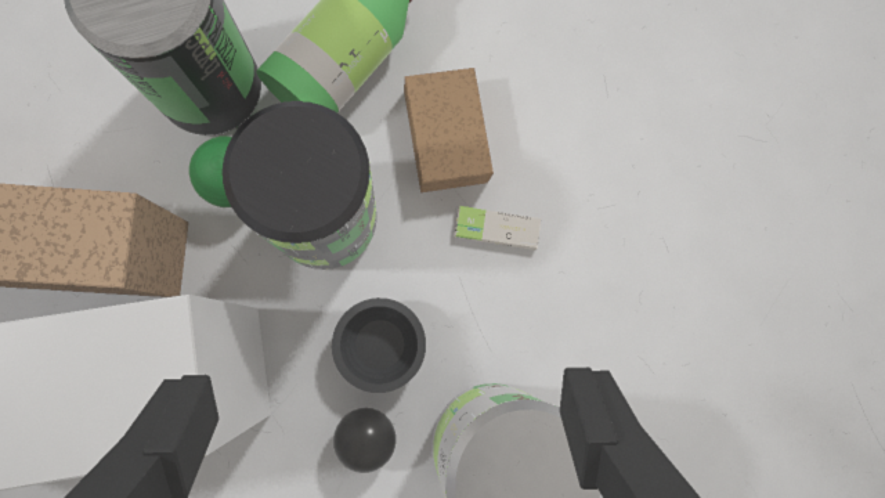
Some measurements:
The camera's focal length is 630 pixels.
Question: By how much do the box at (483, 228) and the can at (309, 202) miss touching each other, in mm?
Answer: 50 mm

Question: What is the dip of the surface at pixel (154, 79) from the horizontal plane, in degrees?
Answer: 90°

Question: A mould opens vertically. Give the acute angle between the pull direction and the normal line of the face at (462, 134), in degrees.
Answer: 0°

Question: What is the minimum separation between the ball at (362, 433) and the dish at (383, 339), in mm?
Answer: 10 mm

